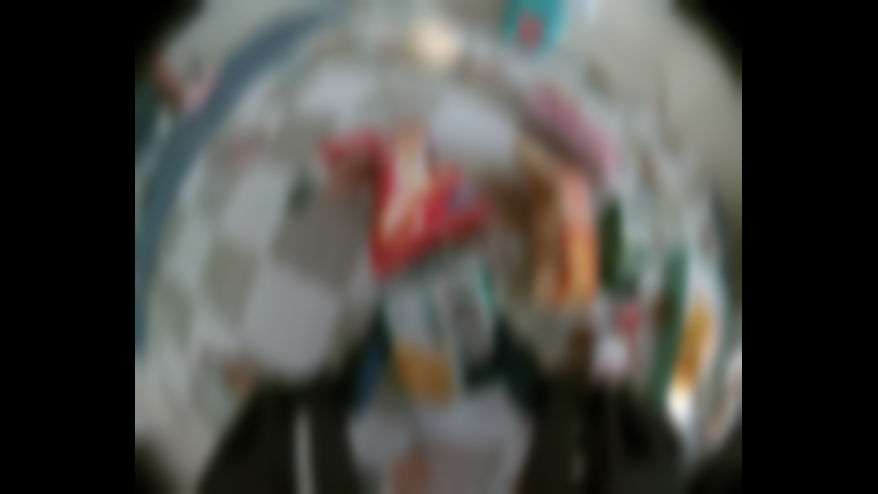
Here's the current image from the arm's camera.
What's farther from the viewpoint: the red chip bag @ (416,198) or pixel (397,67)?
pixel (397,67)
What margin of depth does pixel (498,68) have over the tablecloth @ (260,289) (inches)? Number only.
2.4
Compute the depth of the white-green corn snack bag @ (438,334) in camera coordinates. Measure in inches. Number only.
4.1
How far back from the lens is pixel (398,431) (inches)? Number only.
4.5
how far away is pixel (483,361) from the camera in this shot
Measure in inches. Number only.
4.0
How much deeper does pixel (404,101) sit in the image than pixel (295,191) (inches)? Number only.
0.9
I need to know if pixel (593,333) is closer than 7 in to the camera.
Yes.
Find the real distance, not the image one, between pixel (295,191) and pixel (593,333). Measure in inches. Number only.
8.6
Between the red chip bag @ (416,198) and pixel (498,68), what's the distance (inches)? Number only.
8.5
